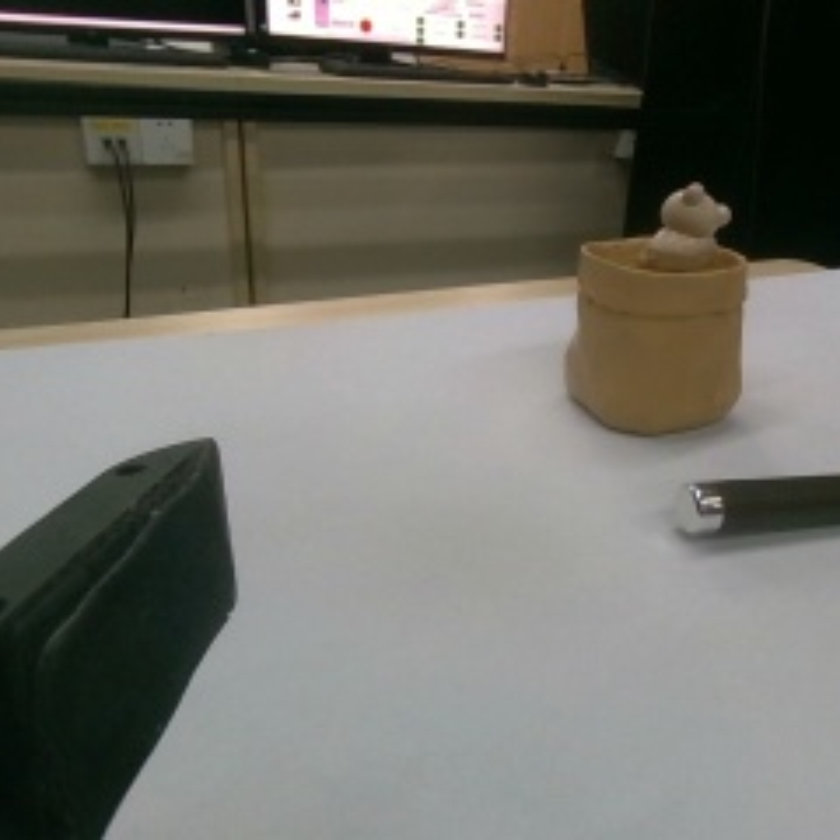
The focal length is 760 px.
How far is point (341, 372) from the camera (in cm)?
38.8
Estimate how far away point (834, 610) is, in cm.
24.9
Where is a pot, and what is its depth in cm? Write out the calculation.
Location: (659, 334)
Edge pixels: (576, 332), (741, 341)
Size in pixels = √((741 − 576)² + (341 − 332)²) = 165 px
Real size ≈ 7.5 cm
Distance = focal length × real size / size in pixels = 760 × 7.5 / 165 = 34.5 cm
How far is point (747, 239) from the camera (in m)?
1.415
